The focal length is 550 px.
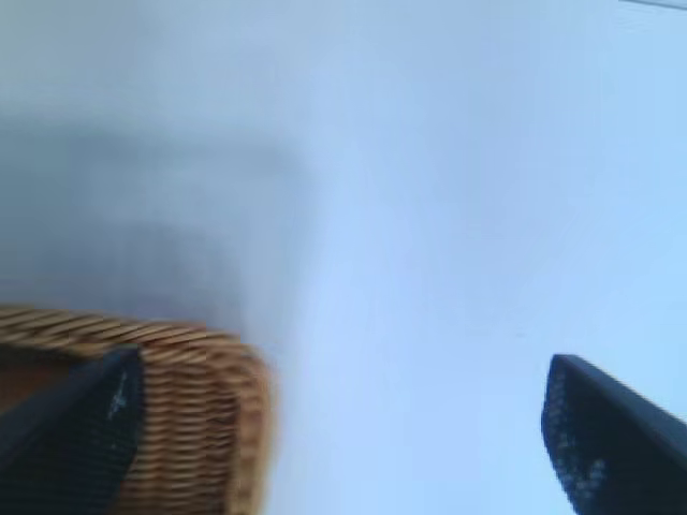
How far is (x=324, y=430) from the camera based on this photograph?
1.051 feet

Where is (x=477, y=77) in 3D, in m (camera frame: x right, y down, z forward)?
(0.077, -0.099, 0.327)

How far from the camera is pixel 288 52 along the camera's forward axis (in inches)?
12.87

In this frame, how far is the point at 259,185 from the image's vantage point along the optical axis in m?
0.324

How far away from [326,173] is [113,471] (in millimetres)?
237

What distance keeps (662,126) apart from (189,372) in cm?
31.1

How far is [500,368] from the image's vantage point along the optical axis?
1.057 ft

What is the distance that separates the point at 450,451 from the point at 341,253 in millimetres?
130

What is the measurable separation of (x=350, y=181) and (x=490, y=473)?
0.615ft

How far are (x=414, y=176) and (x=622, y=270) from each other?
0.434 ft

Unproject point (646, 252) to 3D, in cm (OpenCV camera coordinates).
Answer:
(17.4, 0.4, 32.3)

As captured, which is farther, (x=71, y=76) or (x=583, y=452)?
(x=71, y=76)

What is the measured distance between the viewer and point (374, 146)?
325 millimetres

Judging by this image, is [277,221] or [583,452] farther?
[277,221]

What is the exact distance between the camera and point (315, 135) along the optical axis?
1.067ft

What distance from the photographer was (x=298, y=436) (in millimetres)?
320

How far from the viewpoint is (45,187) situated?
1.061ft

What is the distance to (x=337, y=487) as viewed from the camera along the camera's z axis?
1.048 feet

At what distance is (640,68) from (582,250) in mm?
113

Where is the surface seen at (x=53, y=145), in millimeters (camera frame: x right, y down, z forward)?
(-172, -59, 324)

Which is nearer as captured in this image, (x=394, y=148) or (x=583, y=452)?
(x=583, y=452)
